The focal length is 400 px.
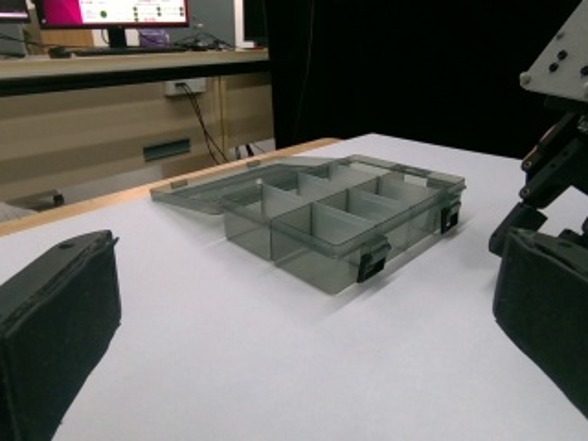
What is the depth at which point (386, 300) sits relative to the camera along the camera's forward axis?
0.911 feet

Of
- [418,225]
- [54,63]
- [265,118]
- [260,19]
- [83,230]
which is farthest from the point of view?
[260,19]

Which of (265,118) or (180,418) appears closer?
(180,418)

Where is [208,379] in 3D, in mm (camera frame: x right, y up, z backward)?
(-46, -84, -208)

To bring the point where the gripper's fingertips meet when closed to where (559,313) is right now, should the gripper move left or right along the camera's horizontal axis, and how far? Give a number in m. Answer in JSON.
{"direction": "right", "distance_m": 0.048}

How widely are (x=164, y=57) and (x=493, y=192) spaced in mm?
1127

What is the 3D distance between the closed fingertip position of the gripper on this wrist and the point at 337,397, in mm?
120

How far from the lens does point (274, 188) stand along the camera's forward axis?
361 millimetres

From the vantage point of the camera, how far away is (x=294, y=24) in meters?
1.409

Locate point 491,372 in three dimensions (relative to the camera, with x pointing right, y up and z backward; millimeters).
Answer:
(104, -80, -219)

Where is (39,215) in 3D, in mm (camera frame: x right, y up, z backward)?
(-298, 5, -443)

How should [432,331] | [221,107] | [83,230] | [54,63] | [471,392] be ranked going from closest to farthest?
1. [471,392]
2. [432,331]
3. [83,230]
4. [54,63]
5. [221,107]

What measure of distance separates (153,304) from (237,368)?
8.6 cm

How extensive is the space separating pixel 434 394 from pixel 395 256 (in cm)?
14.0

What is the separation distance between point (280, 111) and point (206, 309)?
1420 mm

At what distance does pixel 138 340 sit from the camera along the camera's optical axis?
233mm

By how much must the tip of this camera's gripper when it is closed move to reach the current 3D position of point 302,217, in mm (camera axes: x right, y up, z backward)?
(5, 10, -211)

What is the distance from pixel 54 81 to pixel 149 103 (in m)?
0.434

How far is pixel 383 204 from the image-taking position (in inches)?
13.38

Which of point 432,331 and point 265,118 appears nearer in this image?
point 432,331

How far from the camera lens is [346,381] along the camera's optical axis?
210mm

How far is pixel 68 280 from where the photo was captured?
0.226ft

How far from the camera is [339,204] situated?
35.7 cm

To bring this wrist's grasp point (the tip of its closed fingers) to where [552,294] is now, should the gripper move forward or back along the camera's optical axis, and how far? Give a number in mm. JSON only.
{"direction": "back", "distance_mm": 36}

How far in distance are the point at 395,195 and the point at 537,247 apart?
0.306m

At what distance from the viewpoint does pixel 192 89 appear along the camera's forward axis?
1490 mm

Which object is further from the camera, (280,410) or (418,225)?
(418,225)
